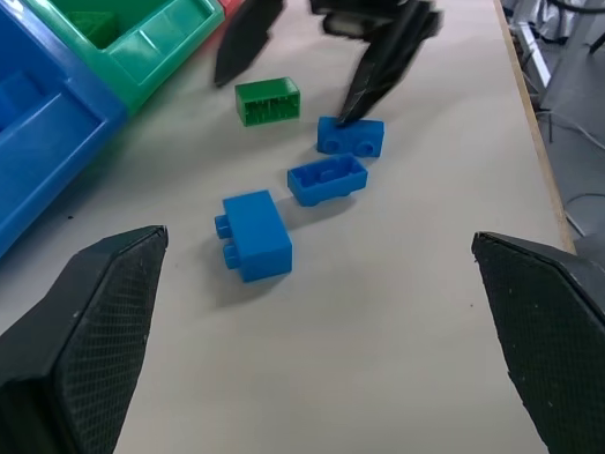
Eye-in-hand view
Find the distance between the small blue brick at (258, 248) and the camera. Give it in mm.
168 millimetres
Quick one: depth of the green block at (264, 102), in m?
0.249 metres
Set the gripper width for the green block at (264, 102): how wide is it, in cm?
2.2 centimetres
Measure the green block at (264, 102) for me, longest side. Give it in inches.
1.4 inches
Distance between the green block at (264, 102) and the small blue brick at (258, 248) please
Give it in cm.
10.9 centimetres
